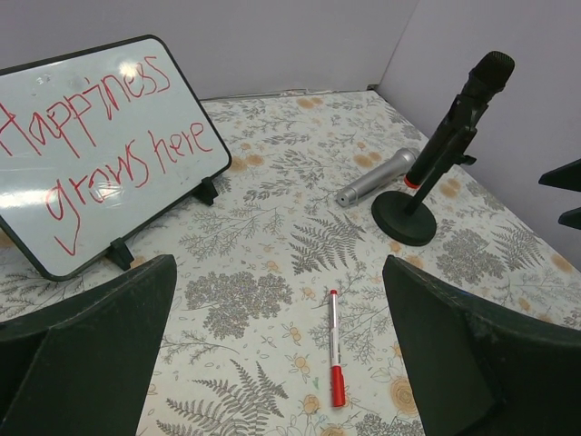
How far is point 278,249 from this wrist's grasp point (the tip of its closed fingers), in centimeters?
34.7

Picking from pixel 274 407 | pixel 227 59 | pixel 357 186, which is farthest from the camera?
pixel 227 59

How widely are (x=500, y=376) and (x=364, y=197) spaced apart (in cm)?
56.7

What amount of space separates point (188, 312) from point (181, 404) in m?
0.096

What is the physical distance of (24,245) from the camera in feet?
1.129

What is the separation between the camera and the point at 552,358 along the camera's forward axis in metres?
0.056

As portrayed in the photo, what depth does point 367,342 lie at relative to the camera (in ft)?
1.425

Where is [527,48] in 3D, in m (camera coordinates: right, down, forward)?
(0.475, -0.335, 0.683)

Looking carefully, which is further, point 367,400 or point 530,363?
point 367,400

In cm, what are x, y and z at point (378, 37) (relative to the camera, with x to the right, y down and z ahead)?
(22.9, -44.4, 85.5)

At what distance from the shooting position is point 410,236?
0.566m

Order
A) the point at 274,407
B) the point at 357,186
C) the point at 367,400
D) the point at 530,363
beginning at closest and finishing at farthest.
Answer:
1. the point at 530,363
2. the point at 274,407
3. the point at 367,400
4. the point at 357,186

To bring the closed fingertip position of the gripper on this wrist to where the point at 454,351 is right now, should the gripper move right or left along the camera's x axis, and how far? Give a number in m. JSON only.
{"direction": "right", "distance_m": 0.045}

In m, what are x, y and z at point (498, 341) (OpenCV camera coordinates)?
(0.043, 0.024, 0.071)

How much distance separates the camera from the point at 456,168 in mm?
781

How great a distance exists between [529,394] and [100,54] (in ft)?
1.677

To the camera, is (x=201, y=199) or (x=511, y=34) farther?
(x=511, y=34)

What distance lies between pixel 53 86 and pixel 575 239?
88.9 centimetres

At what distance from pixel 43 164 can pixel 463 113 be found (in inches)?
20.62

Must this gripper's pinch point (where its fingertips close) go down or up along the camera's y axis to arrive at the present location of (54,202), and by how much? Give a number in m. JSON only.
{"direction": "up", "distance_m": 0.038}

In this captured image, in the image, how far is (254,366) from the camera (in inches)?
14.92

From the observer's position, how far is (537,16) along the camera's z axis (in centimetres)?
66.0

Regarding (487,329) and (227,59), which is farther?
(227,59)

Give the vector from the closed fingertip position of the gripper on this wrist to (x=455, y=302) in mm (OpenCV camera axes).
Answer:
(47, 3, -56)

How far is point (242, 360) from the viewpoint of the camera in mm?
380

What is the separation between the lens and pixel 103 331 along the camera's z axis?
92 millimetres

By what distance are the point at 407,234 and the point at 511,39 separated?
48.3 cm
